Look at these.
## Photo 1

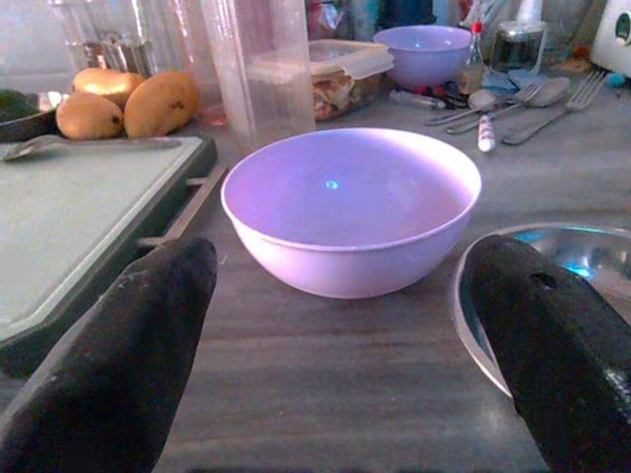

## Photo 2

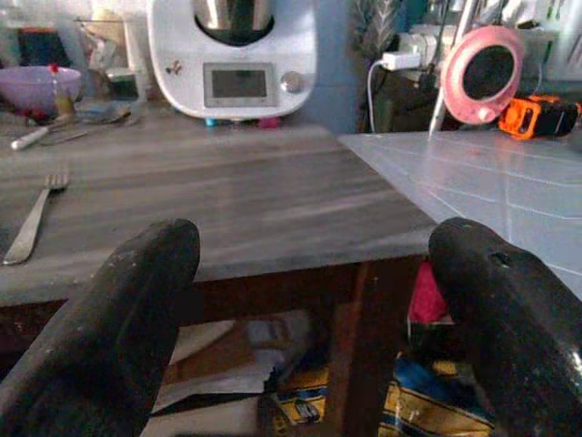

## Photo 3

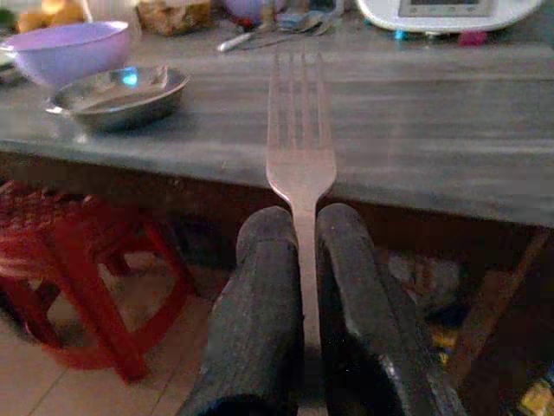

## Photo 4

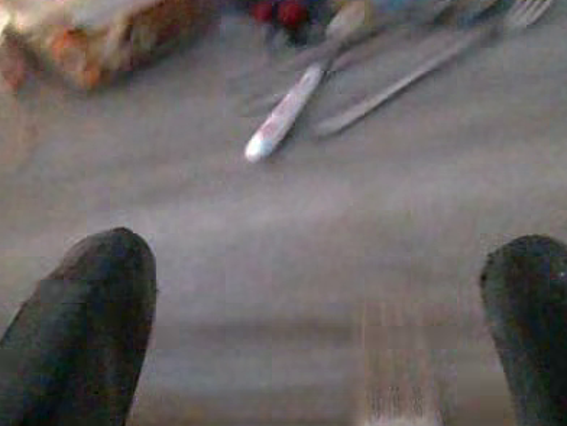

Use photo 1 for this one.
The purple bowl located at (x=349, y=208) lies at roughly twenty-eight centimetres from the camera.
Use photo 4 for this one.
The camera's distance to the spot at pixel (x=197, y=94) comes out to thirty-five centimetres.
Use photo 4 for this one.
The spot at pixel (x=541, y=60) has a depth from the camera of twenty-nine centimetres.
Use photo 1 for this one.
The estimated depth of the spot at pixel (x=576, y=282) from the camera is seven centimetres.
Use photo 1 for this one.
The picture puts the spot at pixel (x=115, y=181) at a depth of thirty-five centimetres.
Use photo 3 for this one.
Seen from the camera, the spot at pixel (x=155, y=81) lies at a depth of thirty-nine centimetres.
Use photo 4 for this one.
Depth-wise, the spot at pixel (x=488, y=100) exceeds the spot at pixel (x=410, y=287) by seven centimetres.
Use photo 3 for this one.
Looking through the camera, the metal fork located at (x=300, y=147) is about thirteen centimetres away.
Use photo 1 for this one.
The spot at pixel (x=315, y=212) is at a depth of twenty-seven centimetres.
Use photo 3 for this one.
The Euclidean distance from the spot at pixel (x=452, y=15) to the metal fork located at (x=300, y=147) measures fifty-one centimetres.
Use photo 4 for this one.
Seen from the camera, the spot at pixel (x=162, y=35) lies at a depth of forty-three centimetres.
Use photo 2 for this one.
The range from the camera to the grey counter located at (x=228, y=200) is thirty-eight centimetres.
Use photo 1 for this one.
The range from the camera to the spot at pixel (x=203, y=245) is nine centimetres.
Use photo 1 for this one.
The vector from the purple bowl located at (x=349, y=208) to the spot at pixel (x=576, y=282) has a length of twenty-one centimetres.
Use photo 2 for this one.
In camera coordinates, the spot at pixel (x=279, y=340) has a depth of eighty-two centimetres.
